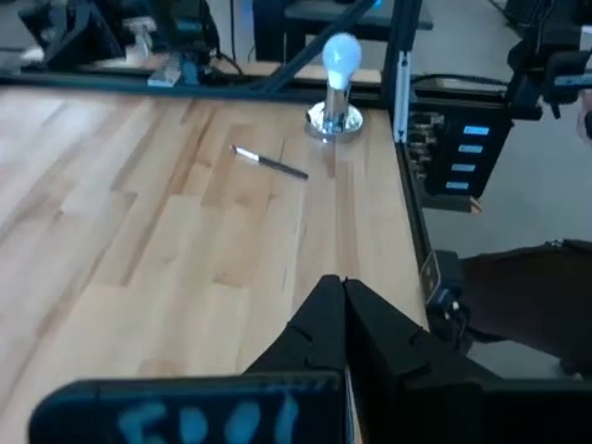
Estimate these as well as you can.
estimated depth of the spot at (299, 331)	7.4cm
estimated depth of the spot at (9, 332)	38.4cm
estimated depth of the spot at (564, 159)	204.1cm
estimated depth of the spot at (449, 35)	330.4cm
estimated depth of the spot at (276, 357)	6.4cm
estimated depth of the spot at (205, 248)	46.9cm
